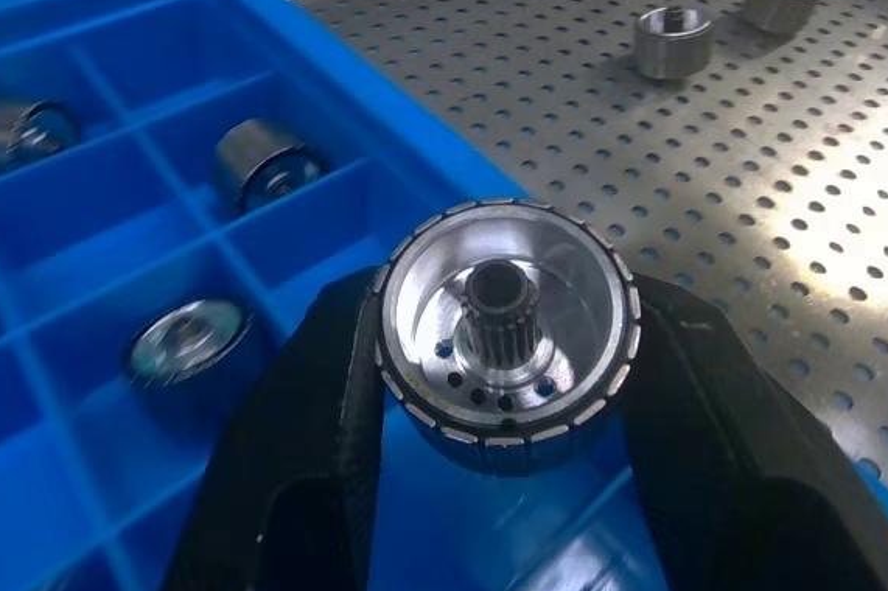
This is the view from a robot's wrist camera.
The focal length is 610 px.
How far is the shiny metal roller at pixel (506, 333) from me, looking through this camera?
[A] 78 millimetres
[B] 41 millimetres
[A] 78 millimetres
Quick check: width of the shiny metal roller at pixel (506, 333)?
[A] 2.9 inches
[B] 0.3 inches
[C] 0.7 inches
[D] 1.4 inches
[D] 1.4 inches
